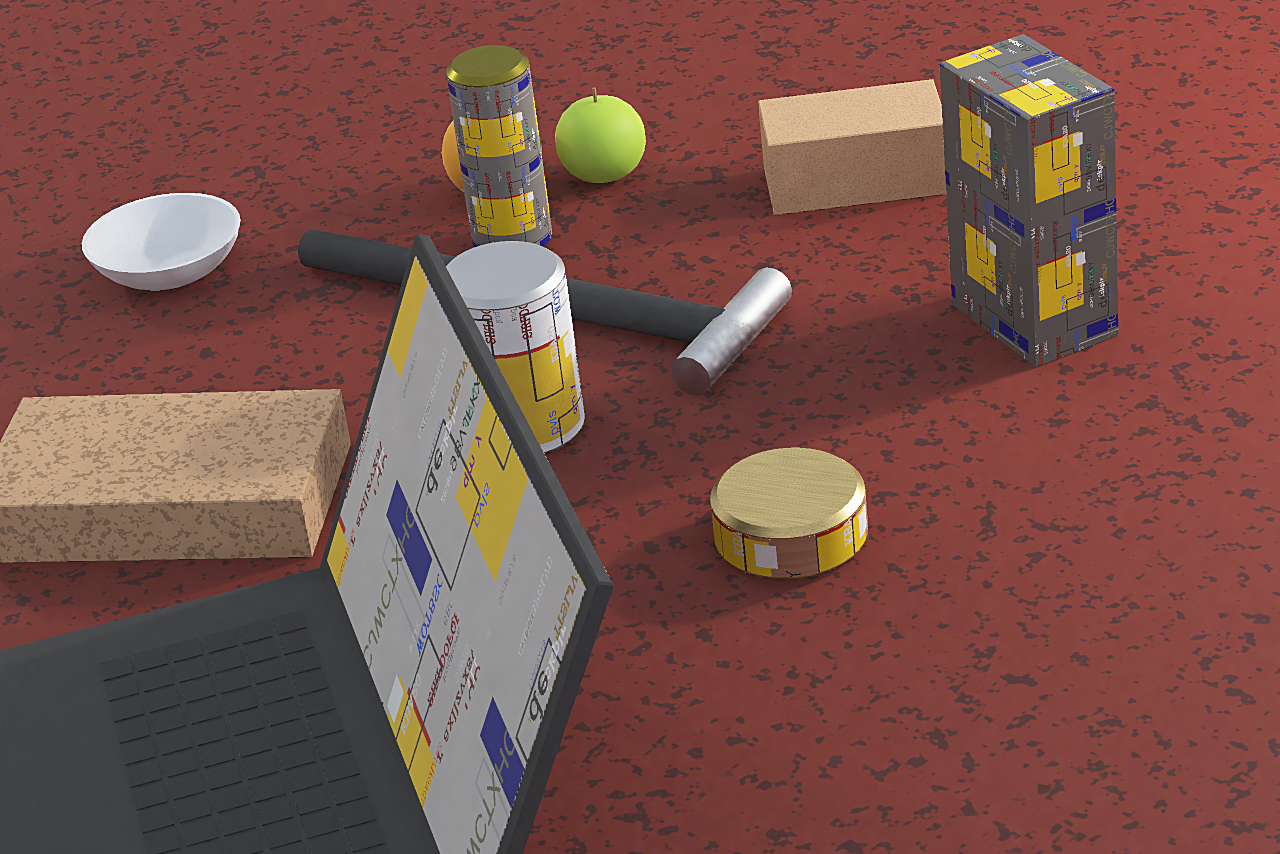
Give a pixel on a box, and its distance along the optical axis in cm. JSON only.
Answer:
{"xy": [170, 475], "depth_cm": 168.7}

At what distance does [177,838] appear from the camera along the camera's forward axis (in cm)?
146.2

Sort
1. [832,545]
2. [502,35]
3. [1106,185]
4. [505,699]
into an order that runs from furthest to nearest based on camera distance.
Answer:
1. [502,35]
2. [1106,185]
3. [832,545]
4. [505,699]

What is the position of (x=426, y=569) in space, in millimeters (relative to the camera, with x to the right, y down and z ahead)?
(-107, 71, 1484)

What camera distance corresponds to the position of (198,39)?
2270 millimetres

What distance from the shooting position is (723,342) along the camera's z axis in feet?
5.837

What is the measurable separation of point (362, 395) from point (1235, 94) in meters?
0.647

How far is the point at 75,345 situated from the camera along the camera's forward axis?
74.84 inches

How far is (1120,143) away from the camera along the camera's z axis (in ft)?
6.505

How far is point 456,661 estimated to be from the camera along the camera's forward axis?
1430 mm

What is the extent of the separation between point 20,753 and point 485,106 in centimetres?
54.7

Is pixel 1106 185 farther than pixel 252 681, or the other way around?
pixel 1106 185

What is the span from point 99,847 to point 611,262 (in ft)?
1.990

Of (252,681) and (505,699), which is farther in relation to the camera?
(252,681)

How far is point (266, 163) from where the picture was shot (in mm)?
2086

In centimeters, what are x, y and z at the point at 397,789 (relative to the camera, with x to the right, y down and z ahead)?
(-12.1, 18.1, 147.7)

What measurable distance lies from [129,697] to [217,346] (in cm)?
37.2

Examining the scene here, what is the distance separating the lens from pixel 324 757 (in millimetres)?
1503
